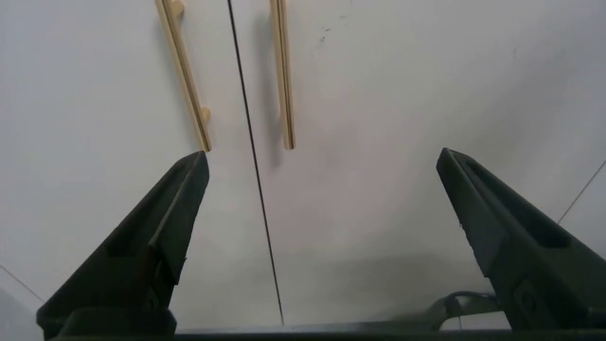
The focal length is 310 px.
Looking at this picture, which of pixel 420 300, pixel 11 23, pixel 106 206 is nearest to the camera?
pixel 11 23

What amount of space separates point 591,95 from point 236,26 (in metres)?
0.347

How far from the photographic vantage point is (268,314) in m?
0.598

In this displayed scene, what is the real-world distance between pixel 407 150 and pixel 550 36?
151mm

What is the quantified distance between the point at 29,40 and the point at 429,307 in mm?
720

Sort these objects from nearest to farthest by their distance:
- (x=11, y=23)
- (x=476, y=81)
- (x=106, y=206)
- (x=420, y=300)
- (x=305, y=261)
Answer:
(x=11, y=23)
(x=476, y=81)
(x=106, y=206)
(x=305, y=261)
(x=420, y=300)

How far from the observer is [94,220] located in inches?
14.93

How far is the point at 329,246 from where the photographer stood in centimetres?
45.2

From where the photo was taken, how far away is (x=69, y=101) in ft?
0.880

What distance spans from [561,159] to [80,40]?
19.93 inches

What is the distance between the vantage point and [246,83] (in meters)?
0.265

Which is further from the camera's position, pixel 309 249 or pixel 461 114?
pixel 309 249

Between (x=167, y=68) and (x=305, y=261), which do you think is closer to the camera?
(x=167, y=68)

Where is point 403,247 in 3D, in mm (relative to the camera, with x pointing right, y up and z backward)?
(153, -112, -468)

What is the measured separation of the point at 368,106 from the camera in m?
0.289

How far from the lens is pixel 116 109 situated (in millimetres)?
277

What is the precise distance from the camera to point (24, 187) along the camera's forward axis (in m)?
0.334

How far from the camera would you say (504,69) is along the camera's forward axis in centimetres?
27.1

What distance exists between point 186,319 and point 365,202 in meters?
0.445

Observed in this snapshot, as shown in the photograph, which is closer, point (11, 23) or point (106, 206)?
point (11, 23)

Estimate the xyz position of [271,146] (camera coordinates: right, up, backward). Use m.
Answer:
(-0.033, 0.029, -0.316)

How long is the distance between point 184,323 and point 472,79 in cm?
63.6

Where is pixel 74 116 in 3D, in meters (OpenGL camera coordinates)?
(-0.211, 0.054, -0.278)
